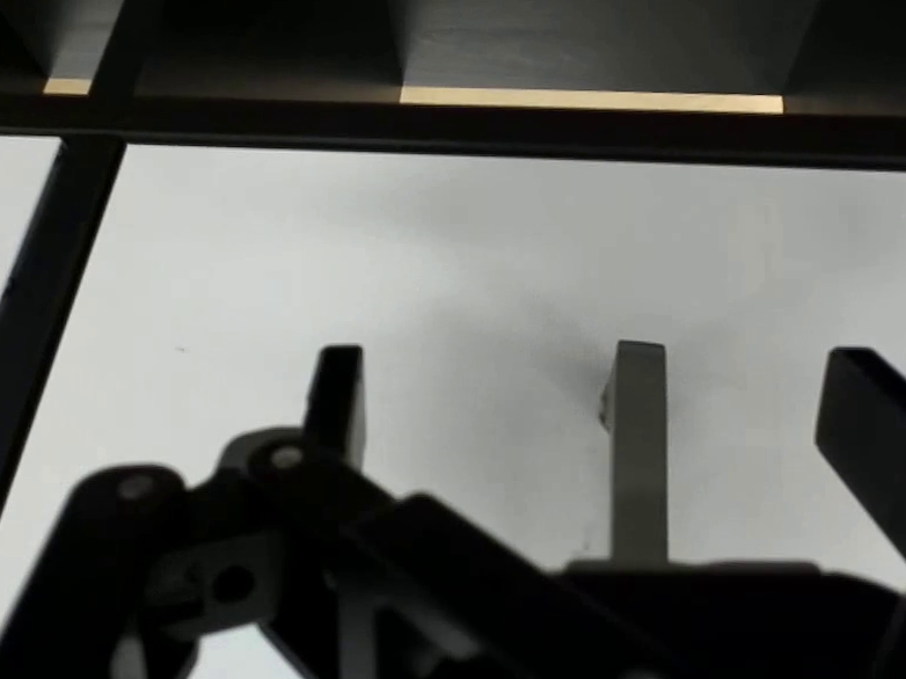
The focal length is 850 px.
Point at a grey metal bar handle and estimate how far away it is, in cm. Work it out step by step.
Location: (641, 450)
Opposite edges: (609, 454), (667, 454)
Size in pixels = 667 - 609 = 58 px
Real size: about 1.3 cm
Depth = focal length * real size / size in pixels = 850 * 1.3 / 58 = 19.1 cm
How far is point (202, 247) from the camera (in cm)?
26.2
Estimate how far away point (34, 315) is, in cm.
25.4
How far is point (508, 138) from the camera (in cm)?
26.5
